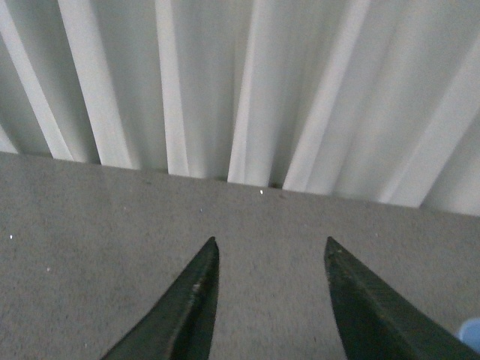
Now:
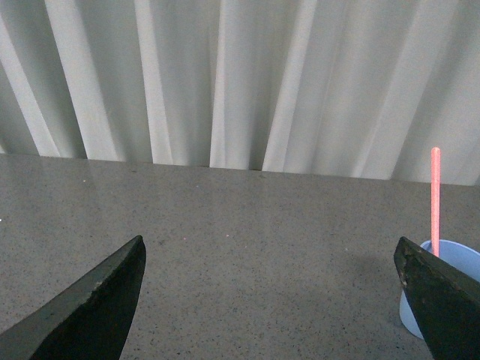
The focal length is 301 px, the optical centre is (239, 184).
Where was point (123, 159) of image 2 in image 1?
[137, 167]
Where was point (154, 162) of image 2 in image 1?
[170, 173]
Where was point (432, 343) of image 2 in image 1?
on the gripper
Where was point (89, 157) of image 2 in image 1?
[103, 163]
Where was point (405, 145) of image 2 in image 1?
[441, 174]
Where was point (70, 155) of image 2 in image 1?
[83, 160]
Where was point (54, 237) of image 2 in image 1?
[64, 261]
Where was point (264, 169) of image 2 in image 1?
[285, 188]
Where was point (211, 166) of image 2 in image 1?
[229, 181]
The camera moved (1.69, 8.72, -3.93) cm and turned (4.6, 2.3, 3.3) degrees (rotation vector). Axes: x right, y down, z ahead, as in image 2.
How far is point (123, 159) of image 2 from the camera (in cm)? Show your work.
In image 1: (137, 167)
Lens distortion: small
Corrected for the turn = (137, 167) rotated by (-4.6, -2.3, -3.3) degrees = (123, 197)
Parallax in y = 197 - 159 = 38 px
Pixels from centre = 197 - 184 = 13 px
Depth = (focal length * move down - pixels from centre * move ahead) / parallax = (301 * 8.72 - 13 * (-3.93)) / 38 = (2624.72 - (-51.09)) / 38 = 2675.81 / 38 = 70.4 cm
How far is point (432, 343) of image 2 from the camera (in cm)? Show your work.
In image 1: it moves with the camera, so can't triangulate
Depth by eye ~ 8.4 cm
